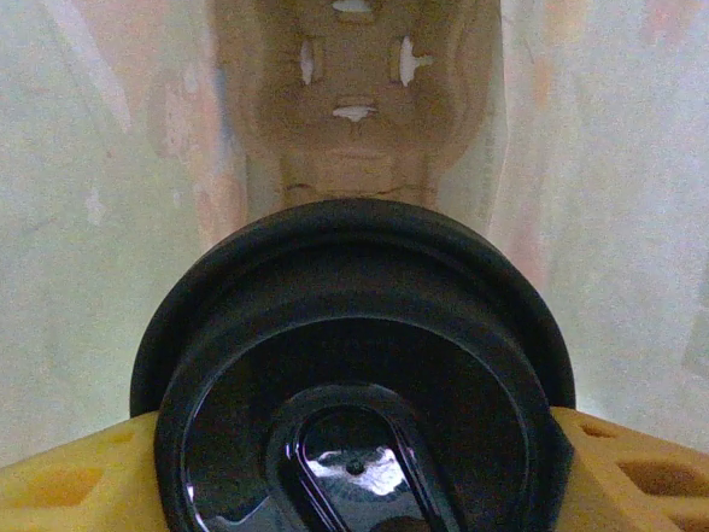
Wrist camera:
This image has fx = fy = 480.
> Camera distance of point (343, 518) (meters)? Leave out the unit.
0.084
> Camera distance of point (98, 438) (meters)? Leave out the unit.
0.080
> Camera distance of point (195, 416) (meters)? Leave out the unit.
0.076
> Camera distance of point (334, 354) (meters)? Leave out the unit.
0.075
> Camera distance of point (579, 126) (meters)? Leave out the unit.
0.206
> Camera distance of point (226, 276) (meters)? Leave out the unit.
0.087
